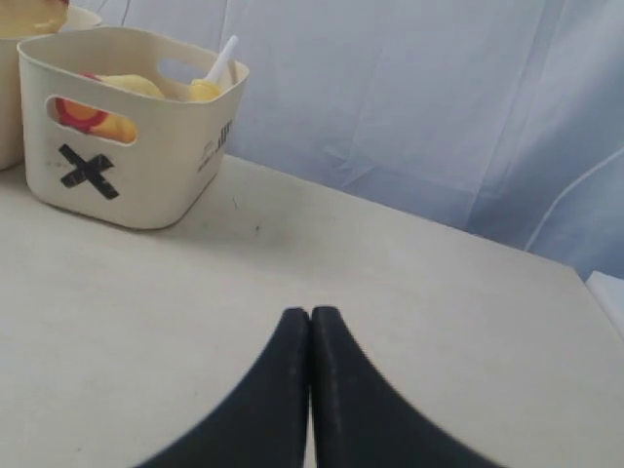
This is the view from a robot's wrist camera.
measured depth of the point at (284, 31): 74 cm
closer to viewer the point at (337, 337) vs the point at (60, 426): the point at (337, 337)
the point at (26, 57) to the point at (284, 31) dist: 42 cm
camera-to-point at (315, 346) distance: 10 cm
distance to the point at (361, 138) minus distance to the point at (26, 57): 39 cm
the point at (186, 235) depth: 49 cm
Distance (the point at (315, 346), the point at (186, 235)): 41 cm
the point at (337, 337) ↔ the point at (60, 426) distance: 26 cm
